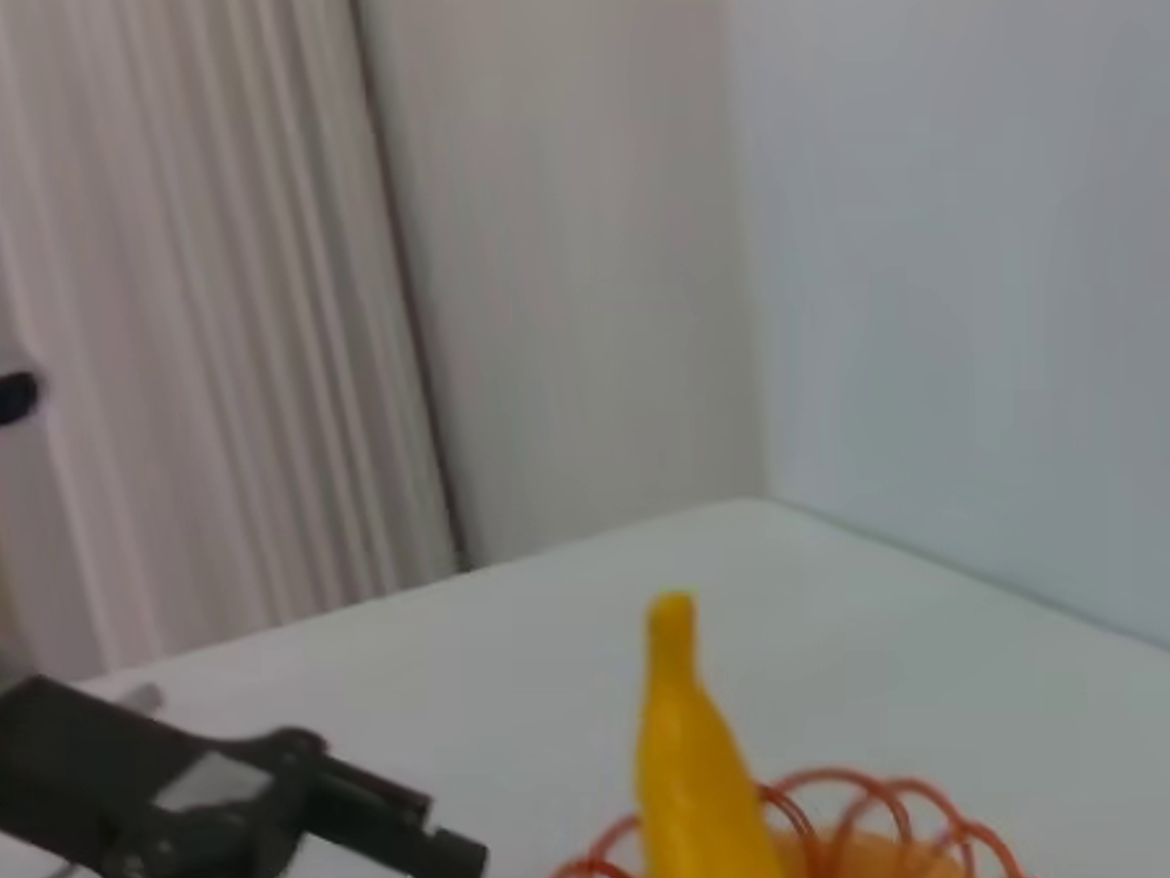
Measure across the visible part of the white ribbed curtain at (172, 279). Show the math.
Actual span ≈ 35.1 cm
Edges: (16, 319), (386, 226)
Span in the image = √((386 - 16)² + (319 - 226)²) = 382 px
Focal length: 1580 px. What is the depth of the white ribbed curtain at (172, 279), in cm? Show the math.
Distance = focal length · actual span / span in the image = 1580 · 35.1 / 382 = 145.2 cm
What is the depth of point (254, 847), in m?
0.413
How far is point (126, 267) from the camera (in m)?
1.476
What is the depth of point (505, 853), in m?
0.537
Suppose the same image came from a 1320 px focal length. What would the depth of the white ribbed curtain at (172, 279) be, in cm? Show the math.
Distance = focal length · actual span / span in the image = 1320 · 35.1 / 382 = 121.3 cm
